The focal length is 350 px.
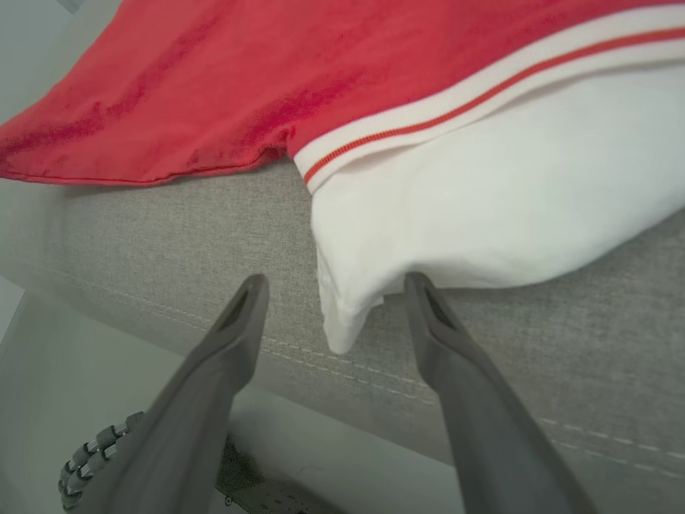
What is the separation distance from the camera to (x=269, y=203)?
166mm

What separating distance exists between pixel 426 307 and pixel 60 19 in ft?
3.731

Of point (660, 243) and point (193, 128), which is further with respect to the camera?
point (193, 128)

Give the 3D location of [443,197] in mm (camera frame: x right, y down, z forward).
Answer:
(28, -17, 99)

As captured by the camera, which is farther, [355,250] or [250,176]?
[250,176]

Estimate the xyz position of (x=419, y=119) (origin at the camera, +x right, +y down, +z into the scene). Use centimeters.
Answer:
(2.4, -4.2, 10.8)

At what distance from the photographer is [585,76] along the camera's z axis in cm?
8.6

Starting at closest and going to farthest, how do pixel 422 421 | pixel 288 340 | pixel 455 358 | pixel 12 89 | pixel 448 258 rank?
pixel 455 358 → pixel 448 258 → pixel 422 421 → pixel 288 340 → pixel 12 89

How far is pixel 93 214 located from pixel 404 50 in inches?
9.67

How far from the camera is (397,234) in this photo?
102 millimetres

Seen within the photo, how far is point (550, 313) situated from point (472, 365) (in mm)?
46

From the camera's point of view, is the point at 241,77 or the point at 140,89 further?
the point at 140,89

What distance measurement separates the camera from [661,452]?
91mm

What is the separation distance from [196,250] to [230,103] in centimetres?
7.9

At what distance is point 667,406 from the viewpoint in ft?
0.298

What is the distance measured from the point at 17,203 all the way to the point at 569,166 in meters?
0.462

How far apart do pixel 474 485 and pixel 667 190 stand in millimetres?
76

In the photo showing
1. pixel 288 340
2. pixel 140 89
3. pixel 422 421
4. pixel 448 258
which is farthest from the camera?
pixel 140 89

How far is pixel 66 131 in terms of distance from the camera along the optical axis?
0.735 ft

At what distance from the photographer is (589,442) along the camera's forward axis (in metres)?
0.098

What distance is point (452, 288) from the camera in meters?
0.118

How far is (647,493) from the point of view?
0.301 feet

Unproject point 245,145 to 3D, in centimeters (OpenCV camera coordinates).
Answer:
(-4.5, -5.2, 16.2)
